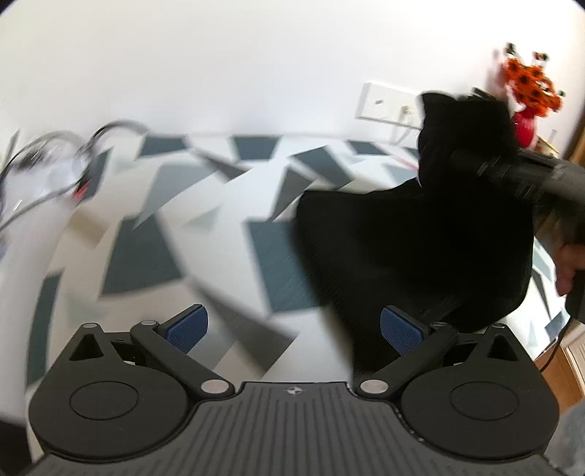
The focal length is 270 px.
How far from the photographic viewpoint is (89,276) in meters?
0.241

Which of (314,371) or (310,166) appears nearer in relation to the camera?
(314,371)

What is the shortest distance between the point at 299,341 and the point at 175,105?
1.536 ft

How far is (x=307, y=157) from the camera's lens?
0.497 metres

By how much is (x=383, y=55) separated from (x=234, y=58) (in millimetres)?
305

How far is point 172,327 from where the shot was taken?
0.322 ft

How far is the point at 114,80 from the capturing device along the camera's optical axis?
34.7 centimetres

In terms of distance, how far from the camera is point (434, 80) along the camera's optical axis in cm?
50.8

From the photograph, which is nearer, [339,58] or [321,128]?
[339,58]

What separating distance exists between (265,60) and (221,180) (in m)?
0.251

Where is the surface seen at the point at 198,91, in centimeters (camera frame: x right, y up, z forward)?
(-18.3, 28.7, 43.2)

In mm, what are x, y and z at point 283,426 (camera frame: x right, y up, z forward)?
(-2, -38, 47)

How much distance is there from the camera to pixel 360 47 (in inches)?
17.02

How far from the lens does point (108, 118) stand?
0.397m

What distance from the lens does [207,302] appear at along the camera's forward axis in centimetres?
26.0

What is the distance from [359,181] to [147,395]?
472 millimetres

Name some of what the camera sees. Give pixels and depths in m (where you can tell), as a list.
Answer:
- white wall socket (391, 102): 0.538 m
- black knit garment (409, 241)
- orange-and-black spotted ornament (529, 80)
- patterned tabletop (205, 227): 0.330 m

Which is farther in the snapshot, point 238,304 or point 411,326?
point 238,304
